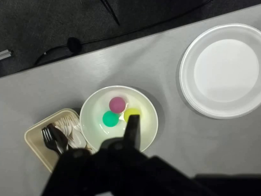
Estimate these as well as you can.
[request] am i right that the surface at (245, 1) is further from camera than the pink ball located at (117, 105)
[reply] yes
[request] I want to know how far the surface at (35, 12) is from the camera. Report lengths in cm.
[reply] around 133.8 cm
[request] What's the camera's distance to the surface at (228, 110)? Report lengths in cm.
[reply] around 54.8 cm
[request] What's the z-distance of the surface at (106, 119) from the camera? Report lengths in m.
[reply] around 0.569 m
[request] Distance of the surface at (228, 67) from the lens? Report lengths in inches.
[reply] around 21.0 in
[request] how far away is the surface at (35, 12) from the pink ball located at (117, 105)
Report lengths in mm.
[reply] around 1046 mm
